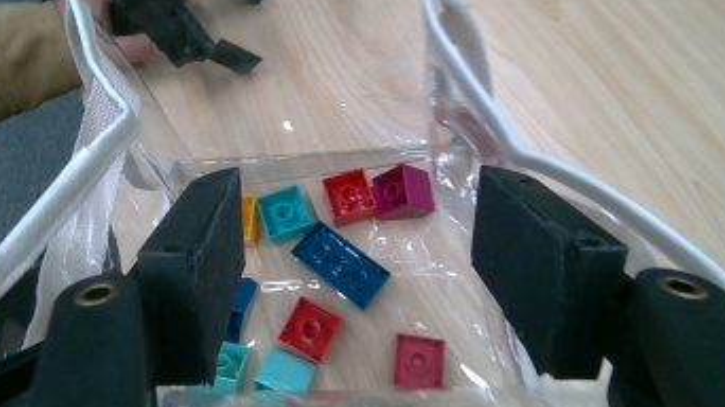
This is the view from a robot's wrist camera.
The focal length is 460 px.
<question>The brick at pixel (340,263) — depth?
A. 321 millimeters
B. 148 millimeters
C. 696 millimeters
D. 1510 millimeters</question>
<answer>A</answer>
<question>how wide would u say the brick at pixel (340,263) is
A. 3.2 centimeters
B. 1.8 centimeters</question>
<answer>A</answer>
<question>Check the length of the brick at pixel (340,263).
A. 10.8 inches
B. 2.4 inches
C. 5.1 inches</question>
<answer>B</answer>
